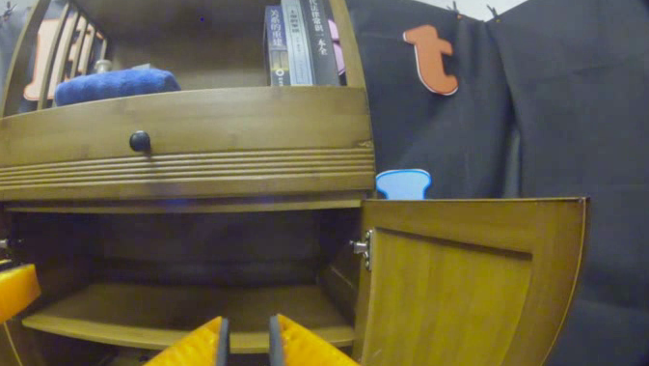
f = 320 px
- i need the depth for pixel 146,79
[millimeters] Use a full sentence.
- Along the camera's viewing axis, pixel 146,79 is 325 mm out.
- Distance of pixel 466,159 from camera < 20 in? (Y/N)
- N
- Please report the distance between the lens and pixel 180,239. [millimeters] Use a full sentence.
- Pixel 180,239 is at a depth of 544 mm.
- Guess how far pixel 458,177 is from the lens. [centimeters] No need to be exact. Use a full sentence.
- The z-distance from the camera to pixel 458,177 is 84 cm.
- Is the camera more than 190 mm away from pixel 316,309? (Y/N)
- Y
